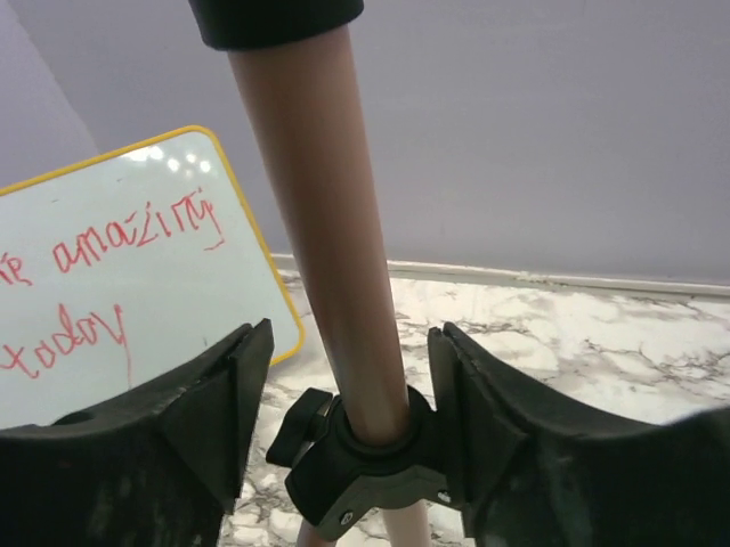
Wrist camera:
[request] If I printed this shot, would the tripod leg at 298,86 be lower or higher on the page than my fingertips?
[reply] Higher.
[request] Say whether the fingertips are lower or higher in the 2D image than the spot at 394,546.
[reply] Higher.
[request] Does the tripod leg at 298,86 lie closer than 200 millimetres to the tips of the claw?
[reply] Yes.
